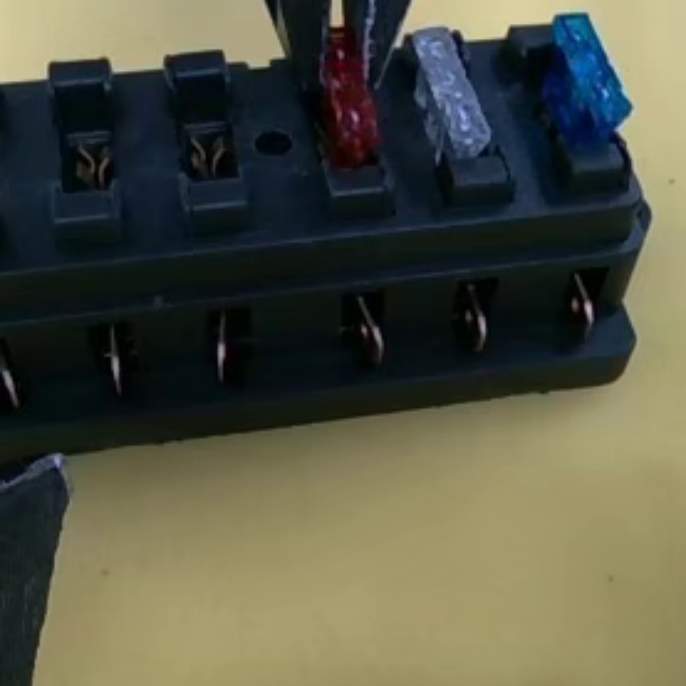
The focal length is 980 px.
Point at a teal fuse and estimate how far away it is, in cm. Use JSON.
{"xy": [585, 95], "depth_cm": 12.1}
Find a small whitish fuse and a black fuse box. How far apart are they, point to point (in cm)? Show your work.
Small whitish fuse: pixel (447, 95), depth ~ 12.4 cm
Black fuse box: pixel (144, 261), depth ~ 11.7 cm
Offset in the image plane ~ 4.4 cm
Depth offset = 12.4 - 11.7 = 0.7 cm
Distance = sqrt(offset in the image plane**2 + depth offset**2) = sqrt(4.4**2 + 0.7**2) = 4.5 cm
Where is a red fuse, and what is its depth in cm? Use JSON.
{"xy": [347, 100], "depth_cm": 12.1}
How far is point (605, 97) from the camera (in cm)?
12.1
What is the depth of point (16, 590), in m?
0.086
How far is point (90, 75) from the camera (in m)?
0.127
